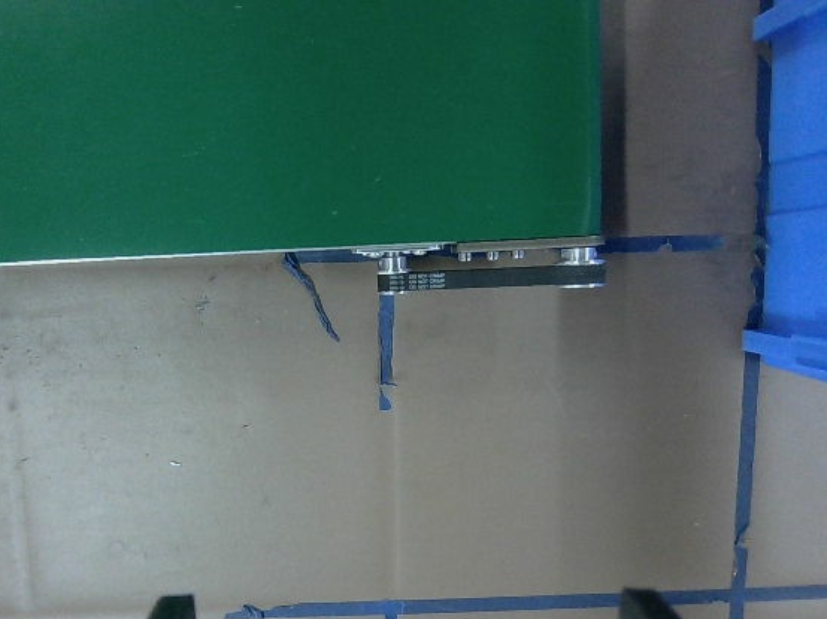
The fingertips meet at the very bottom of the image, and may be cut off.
- How far away along the pointing direction is the blue bin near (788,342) from the gripper fingertips (cm)?
- 23.7 centimetres
- In the wrist camera image, what side-to-side and up-down translation aligns the tool tip with the blue bin (cm)?
- right 23.6 centimetres, then up 4.6 centimetres
